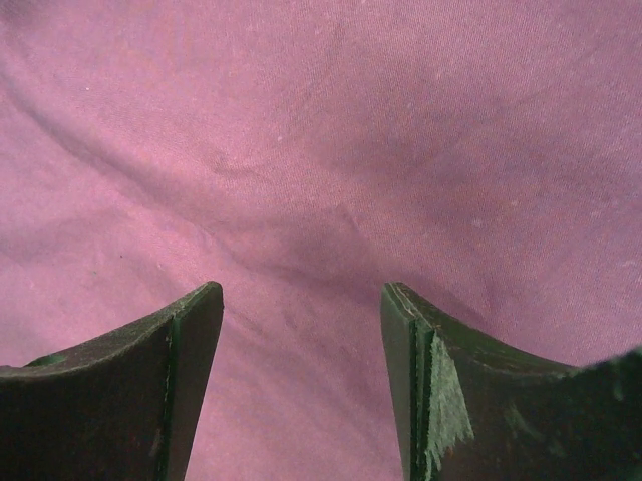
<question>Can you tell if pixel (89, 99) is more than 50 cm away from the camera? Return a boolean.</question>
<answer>False</answer>
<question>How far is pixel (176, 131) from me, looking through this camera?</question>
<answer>20.4 cm</answer>
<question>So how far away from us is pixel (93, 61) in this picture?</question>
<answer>21.3 cm</answer>
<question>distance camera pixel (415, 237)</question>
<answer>17.6 cm</answer>
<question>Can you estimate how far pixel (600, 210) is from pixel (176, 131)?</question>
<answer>19.7 cm</answer>
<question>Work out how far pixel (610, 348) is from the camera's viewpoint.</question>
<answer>15.9 cm</answer>
